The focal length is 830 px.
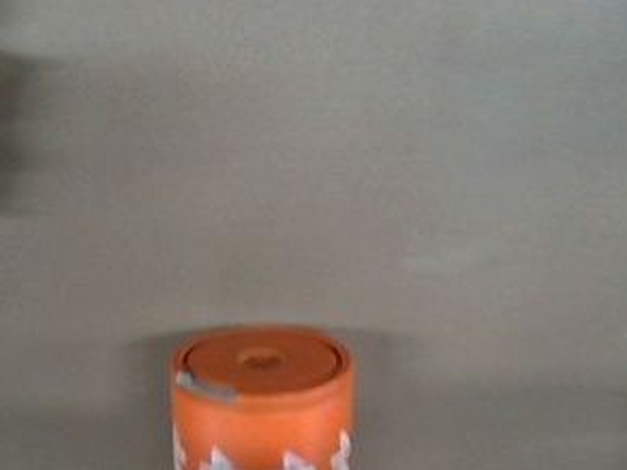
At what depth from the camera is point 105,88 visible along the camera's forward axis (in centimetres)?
20.5

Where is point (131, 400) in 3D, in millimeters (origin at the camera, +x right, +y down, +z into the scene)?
(-51, 47, 226)

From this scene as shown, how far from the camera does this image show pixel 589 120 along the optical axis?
8.63 inches

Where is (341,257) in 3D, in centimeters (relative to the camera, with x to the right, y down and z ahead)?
(0.7, 0.6, 22.1)

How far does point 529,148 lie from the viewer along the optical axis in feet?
0.72

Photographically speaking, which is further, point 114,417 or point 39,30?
point 114,417

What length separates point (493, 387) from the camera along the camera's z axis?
0.24m

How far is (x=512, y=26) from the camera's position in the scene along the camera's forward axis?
0.21 meters

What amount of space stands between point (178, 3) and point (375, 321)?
0.10m

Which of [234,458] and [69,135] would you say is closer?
[234,458]

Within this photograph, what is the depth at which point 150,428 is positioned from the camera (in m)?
0.23

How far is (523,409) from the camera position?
23.8 centimetres

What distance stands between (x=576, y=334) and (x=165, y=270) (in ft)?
0.37

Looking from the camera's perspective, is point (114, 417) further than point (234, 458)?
Yes

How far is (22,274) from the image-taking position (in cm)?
21.4

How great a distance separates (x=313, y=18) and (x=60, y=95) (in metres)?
0.07

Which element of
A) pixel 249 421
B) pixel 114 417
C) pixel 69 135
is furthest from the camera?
pixel 114 417

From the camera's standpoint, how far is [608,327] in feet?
0.77

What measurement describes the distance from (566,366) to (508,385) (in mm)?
16

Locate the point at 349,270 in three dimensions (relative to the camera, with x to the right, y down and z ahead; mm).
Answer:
(9, 10, 223)

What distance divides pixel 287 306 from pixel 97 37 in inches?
3.32

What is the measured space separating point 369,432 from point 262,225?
0.224ft

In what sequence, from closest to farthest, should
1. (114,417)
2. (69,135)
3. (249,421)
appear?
1. (249,421)
2. (69,135)
3. (114,417)
